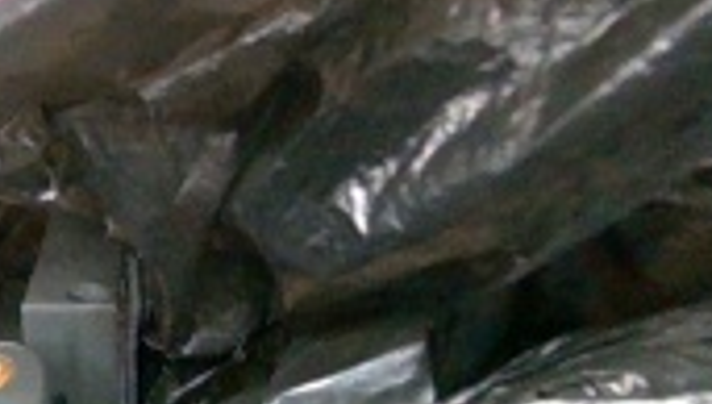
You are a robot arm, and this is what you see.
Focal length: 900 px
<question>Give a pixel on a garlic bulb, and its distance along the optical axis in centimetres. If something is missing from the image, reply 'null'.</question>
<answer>null</answer>
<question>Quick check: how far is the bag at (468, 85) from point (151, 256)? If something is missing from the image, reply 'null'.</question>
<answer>around 3.2 cm</answer>
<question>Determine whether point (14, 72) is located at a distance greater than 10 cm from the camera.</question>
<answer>no</answer>
